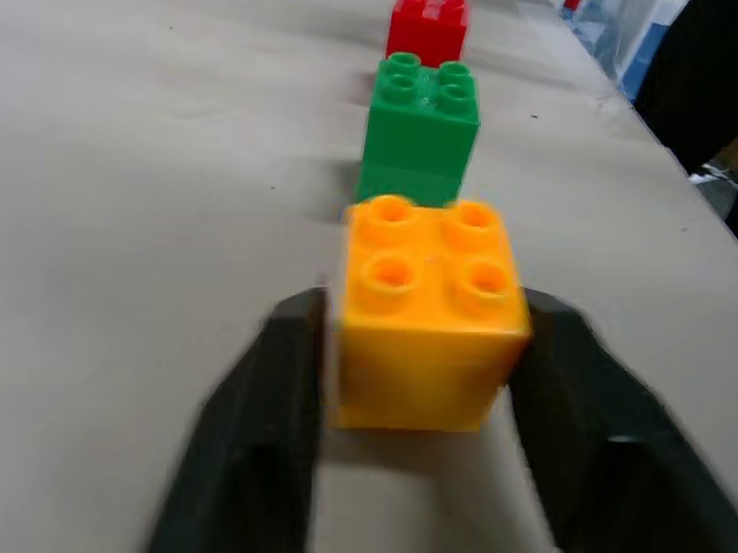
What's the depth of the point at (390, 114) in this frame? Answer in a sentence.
The point at (390, 114) has a depth from the camera of 4.8 inches.
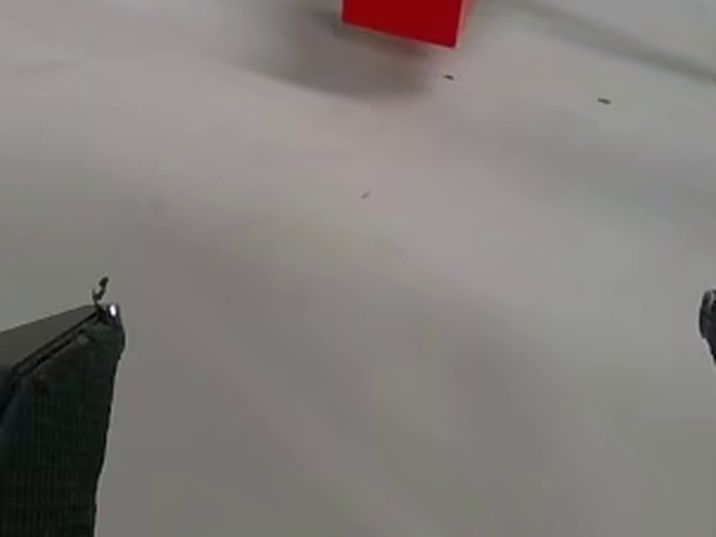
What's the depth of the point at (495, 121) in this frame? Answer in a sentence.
The point at (495, 121) has a depth from the camera of 10.2 inches.
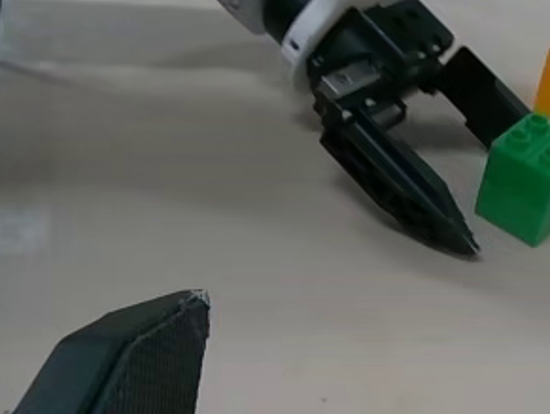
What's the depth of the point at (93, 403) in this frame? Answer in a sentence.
The point at (93, 403) has a depth from the camera of 2.8 inches.
